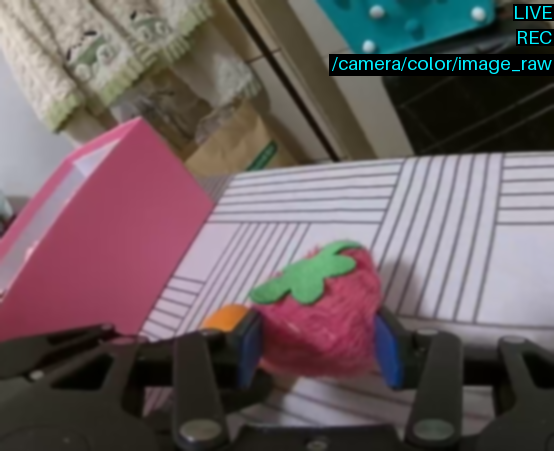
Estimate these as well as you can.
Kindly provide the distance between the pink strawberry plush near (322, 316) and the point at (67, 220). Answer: About 21 cm.
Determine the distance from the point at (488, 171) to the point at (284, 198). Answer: About 15 cm.
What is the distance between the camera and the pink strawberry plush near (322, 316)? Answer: About 14 cm.
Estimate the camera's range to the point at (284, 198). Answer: About 30 cm.
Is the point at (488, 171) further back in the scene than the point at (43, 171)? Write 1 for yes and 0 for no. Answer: 0
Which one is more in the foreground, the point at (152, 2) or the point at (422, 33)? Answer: The point at (422, 33).
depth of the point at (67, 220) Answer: About 26 cm.
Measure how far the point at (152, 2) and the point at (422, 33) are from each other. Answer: About 74 cm.
